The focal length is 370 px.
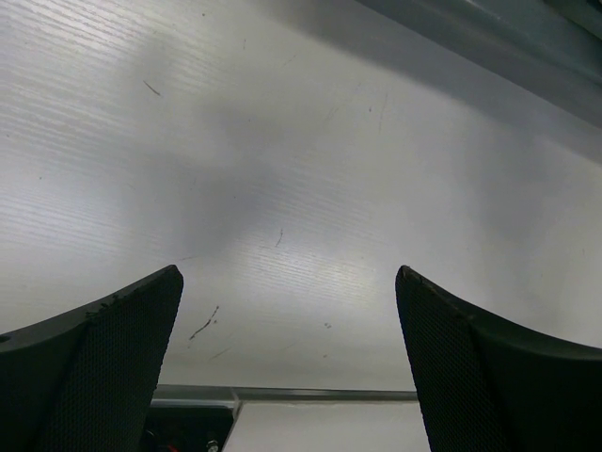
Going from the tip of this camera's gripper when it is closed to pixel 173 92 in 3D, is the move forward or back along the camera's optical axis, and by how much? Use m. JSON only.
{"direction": "forward", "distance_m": 0.094}

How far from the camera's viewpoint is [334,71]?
276 mm

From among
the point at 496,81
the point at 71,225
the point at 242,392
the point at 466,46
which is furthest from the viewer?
the point at 242,392

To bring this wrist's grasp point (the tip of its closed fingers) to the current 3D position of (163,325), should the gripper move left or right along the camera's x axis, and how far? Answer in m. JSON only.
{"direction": "left", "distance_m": 0.042}

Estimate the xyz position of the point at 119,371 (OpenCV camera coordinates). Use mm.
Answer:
(-49, 38, 98)

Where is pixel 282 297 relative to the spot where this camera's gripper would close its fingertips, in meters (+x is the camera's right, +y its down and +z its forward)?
(-0.011, 0.046, 0.192)

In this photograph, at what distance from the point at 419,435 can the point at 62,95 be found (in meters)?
0.564

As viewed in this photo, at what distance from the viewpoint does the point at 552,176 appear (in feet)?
1.341

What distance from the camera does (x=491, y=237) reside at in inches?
16.22

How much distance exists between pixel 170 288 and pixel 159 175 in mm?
149

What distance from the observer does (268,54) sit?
0.255 metres

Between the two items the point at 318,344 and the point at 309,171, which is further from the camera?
the point at 318,344

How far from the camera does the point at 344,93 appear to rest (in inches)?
11.26

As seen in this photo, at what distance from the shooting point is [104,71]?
22.6cm

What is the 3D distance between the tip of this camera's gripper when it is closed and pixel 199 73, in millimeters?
166

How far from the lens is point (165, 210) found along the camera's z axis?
0.272m

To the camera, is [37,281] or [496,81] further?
[496,81]

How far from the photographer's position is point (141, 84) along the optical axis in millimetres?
235

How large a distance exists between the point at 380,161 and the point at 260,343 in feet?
0.664

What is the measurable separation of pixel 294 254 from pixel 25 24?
0.237 m

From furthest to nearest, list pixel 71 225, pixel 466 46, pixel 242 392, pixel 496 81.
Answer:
pixel 242 392, pixel 496 81, pixel 466 46, pixel 71 225

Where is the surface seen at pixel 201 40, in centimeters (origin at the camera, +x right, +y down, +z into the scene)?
(-6.4, -12.3, 23.8)

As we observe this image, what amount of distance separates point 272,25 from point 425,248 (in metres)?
0.254

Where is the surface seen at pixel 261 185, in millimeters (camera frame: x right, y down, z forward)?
(-31, -34, 292)

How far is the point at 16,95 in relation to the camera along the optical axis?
0.705ft

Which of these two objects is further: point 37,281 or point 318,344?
point 318,344

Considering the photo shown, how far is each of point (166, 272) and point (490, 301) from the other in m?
0.439
